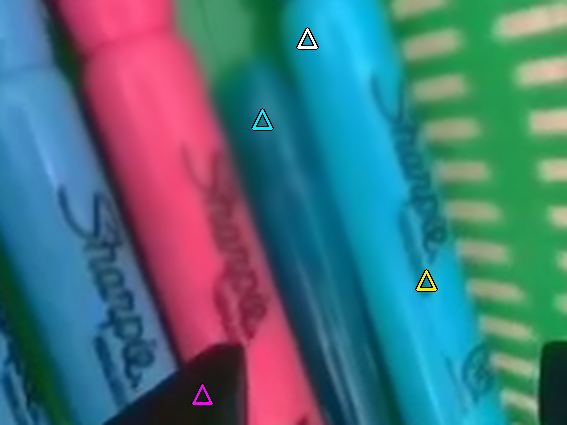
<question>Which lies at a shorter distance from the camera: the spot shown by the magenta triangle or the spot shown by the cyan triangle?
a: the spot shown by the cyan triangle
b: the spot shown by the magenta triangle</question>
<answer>b</answer>
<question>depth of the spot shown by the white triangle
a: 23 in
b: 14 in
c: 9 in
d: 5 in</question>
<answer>d</answer>
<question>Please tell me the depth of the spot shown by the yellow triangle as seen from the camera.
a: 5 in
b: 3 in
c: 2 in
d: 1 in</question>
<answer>a</answer>
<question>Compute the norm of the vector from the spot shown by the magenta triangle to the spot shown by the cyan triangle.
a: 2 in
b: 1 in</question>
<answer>a</answer>
